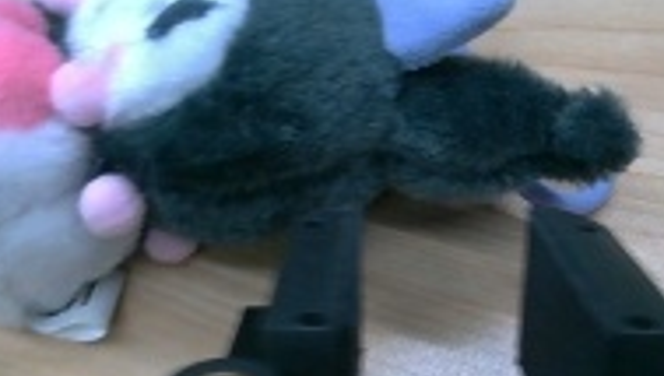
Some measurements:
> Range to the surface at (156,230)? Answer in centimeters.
about 14.6 centimeters
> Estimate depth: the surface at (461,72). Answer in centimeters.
about 13.0 centimeters
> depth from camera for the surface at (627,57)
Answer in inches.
about 6.9 inches
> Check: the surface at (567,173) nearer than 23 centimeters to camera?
yes
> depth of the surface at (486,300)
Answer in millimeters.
about 141 millimeters
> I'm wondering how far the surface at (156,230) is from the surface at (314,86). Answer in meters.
about 0.045 meters
